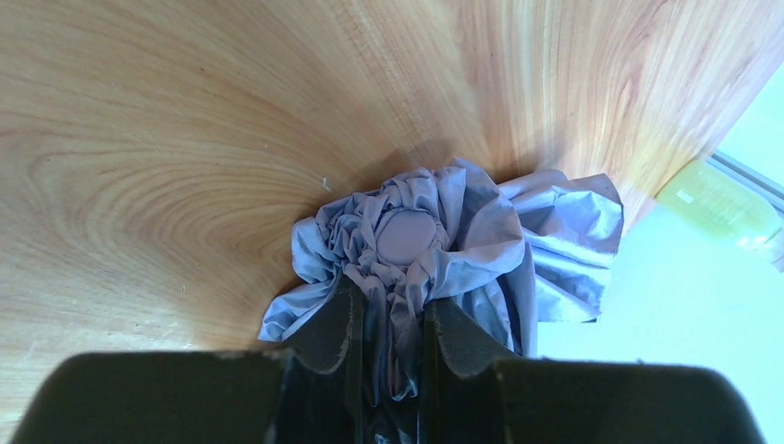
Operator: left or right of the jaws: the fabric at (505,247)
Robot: right
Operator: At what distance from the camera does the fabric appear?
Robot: 0.123 m
